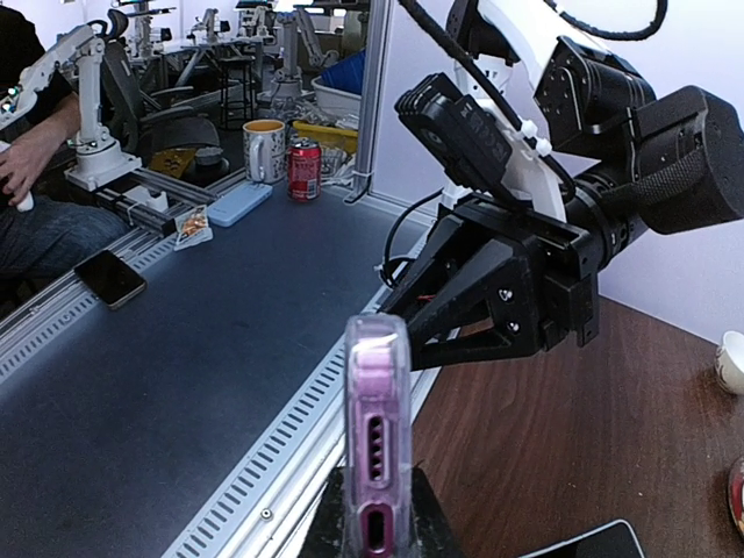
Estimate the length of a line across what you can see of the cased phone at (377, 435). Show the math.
Real size ≈ 1.1 cm
Endpoints: (345, 435), (412, 435)
Size in the image = 412 − 345 = 67 px
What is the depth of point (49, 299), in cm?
46.5
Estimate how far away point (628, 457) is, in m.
0.377
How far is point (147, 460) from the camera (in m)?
0.322
